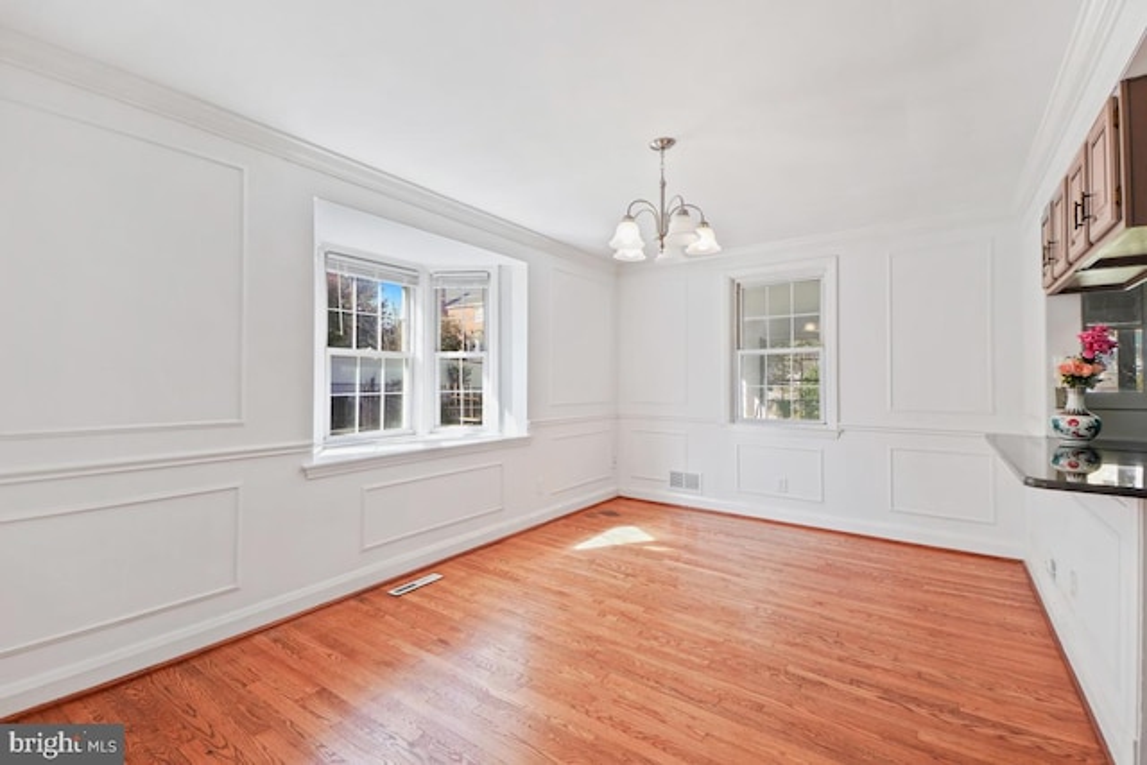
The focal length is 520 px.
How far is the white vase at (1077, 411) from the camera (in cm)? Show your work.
Edges: (1076, 386), (1076, 442)
True span ≈ 24.8 cm
Apparent span = 442 − 386 = 56 px
Depth = focal length × true span / apparent span = 520 × 24.8 / 56 = 230.3 cm
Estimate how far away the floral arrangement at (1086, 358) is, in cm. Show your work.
Edges: (1108, 325), (1067, 388)
True span ≈ 32.7 cm
Apparent span = √((1108 − 1067)² + (388 − 325)²) = 75 px
Depth = focal length × true span / apparent span = 520 × 32.7 / 75 = 226.7 cm
